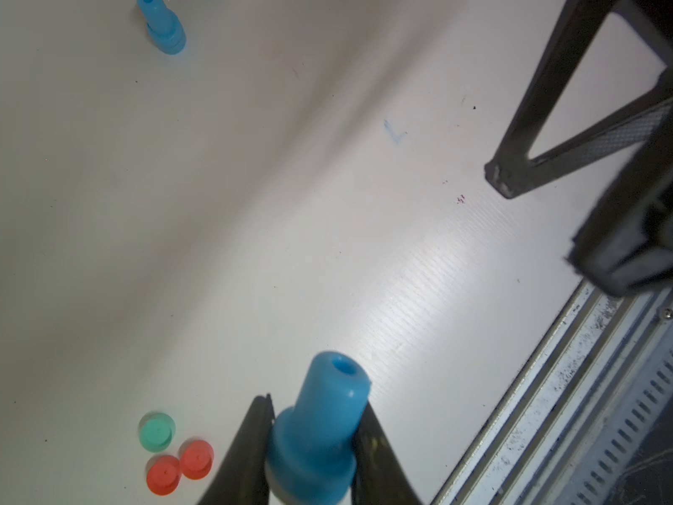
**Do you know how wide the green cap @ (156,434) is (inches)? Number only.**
1.1

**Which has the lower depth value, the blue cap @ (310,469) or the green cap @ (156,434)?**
blue cap

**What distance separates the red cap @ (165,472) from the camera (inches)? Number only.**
9.3

